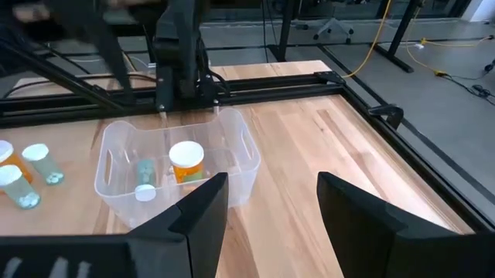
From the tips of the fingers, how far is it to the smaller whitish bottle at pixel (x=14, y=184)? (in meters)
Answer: 0.36 meters in a straight line.
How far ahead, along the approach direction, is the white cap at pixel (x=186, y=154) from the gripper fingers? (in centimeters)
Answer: About 21 centimeters, forward only.
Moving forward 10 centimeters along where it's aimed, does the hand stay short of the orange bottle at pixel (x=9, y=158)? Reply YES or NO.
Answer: YES.
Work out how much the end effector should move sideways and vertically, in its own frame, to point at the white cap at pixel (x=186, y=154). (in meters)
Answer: The gripper should go 0.10 meters to the left and 0.08 meters down.
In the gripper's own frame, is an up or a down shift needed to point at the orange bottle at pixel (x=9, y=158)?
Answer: Move down.
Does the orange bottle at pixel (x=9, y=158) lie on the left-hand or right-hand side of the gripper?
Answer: The orange bottle at pixel (x=9, y=158)? left.
